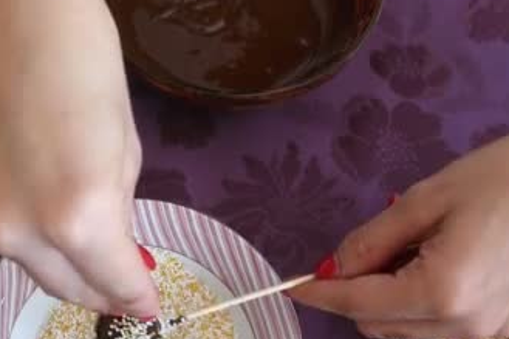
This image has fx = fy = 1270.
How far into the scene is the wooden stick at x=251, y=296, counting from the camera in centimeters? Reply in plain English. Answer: Somewhere near 66.2 cm.
